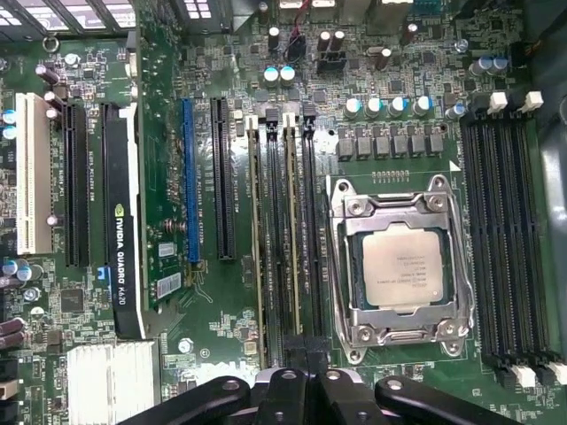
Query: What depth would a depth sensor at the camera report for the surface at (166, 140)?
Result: 157 millimeters
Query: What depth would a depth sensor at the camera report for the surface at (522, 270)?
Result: 197 millimeters
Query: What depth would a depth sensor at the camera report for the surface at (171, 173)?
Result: 161 millimeters
